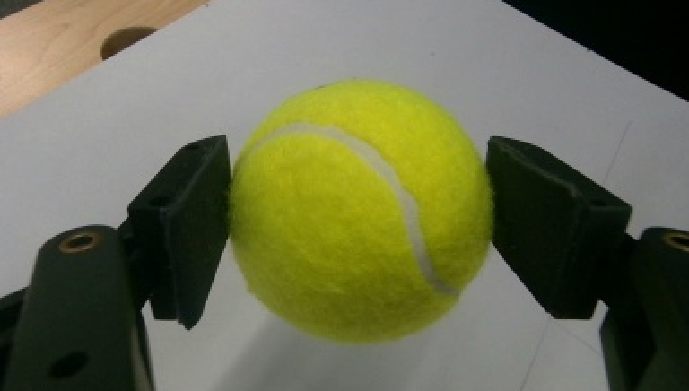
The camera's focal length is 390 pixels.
> How far off is the white mat located at column 311, row 36 from the held ball located at column 359, row 208 in centimetres? Round it.
That's roughly 25 cm.
> Could you estimate how far the held ball located at column 359, row 208 is from the camera in centimetres? Round it.
Estimated at 7 cm.
> Based on this photo, what's the distance between the surface at column 650, row 338 and the surface at column 505, row 298 in centimetres? Round it.
15 cm
> please estimate depth for the white mat located at column 311, row 36
Use centimetres. Round it.
About 29 cm from the camera.
> Find the difference in distance from the camera, the surface at column 467, row 47 versus the surface at column 505, row 298. Use centimetres. Round it.
Estimated 11 cm.
> At what distance from the camera does the surface at column 650, row 338 appear in centimetres? Round it.
Roughly 7 cm from the viewpoint.
> What is the depth value of the surface at column 465, row 246 in centimetres? Round it.
Its depth is about 8 cm.
> Distance of the surface at column 270, row 158 from the lens in centimetres? Round it.
I'd estimate 8 cm.
